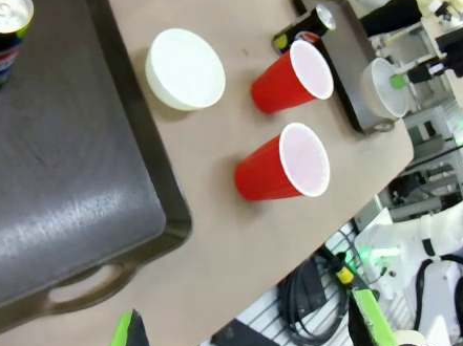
Depth reading at the white bowl at (x=183, y=68) (inches)? Reply in plain English.
Answer: The distance from the camera to the white bowl at (x=183, y=68) is 19.8 inches.
Could you tell me the width of the white bowl at (x=183, y=68) (inches)? Reply in plain English.
Answer: A grasp on the white bowl at (x=183, y=68) requires a jaw opening of about 4.6 inches.
